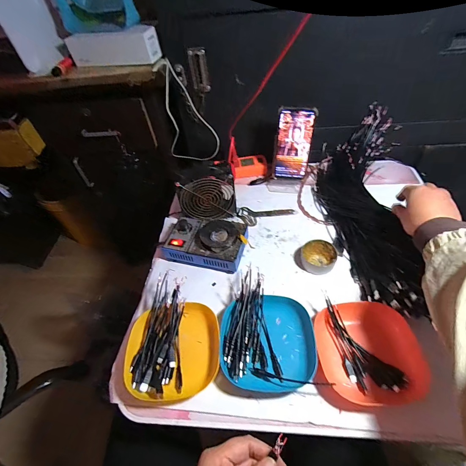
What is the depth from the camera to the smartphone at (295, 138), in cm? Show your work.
Edges: (298, 107), (290, 178)
Actual size parallel to the image plane ≈ 16.1 cm
Size in pixels = sqrt((298 - 290)^2 + (178 - 107)^2) = 71 px
Focal length ≈ 280 px
Distance from the camera = focal length * actual size / size in pixels = 280 * 16.1 / 71 = 63.5 cm
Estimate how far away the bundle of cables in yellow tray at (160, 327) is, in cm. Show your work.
Edges: (164, 273), (161, 395)
Actual size parallel to the image plane ≈ 19.4 cm
Size in pixels = sqrt((164 - 161)^2 + (395 - 273)^2) = 122 px
Distance from the camera = focal length * actual size / size in pixels = 280 * 19.4 / 122 = 44.5 cm
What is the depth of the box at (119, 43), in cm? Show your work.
Edges: (71, 55), (159, 42)
Actual size parallel to the image plane ≈ 18.7 cm
Size in pixels = sqrt((159 - 71)^2 + (55 - 42)^2) = 89 px
Distance from the camera = focal length * actual size / size in pixels = 280 * 18.7 / 89 = 58.8 cm
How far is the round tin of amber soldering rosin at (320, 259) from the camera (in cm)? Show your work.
Edges: (299, 257), (337, 257)
Actual size parallel to the image plane ≈ 7.2 cm
Size in pixels = 337 - 299 = 38 px
Distance from the camera = focal length * actual size / size in pixels = 280 * 7.2 / 38 = 53.1 cm
